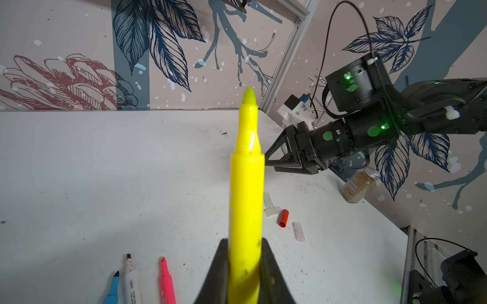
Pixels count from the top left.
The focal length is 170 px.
Input: Which is the closer of the two, the yellow pen at (247, 165) or the jar?
1. the jar
2. the yellow pen
Output: 2.
Input: Quick one: depth of the blue pen at (112, 292)?
1. 12.7 inches
2. 8.0 inches
Output: 2.
Input: Give me a length estimate for the jar.
1. 1.1 inches
2. 1.7 inches
3. 2.9 inches
4. 4.7 inches
Output: 4.
Input: Taking depth into account, what's the distance between the jar at (361, 183) and the pink pen at (166, 287)?
1. 12.0 inches
2. 21.6 inches
Output: 2.
